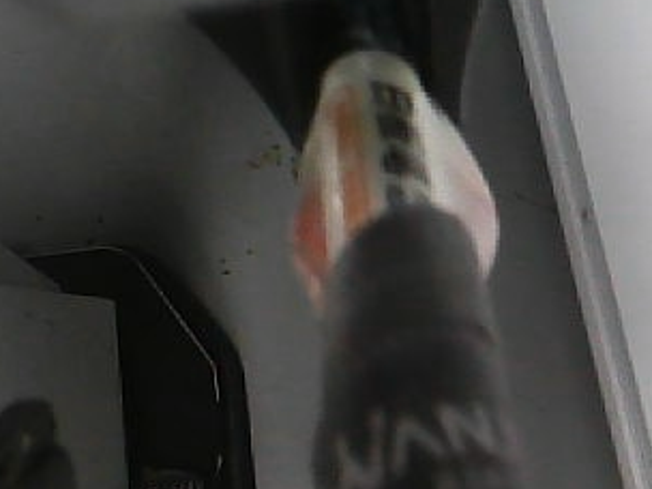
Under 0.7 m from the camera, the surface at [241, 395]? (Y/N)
N
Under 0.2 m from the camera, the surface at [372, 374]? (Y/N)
Y
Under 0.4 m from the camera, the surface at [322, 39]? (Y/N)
Y
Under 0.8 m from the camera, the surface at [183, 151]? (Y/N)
N
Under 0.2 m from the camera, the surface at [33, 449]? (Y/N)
Y
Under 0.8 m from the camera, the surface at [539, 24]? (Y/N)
Y
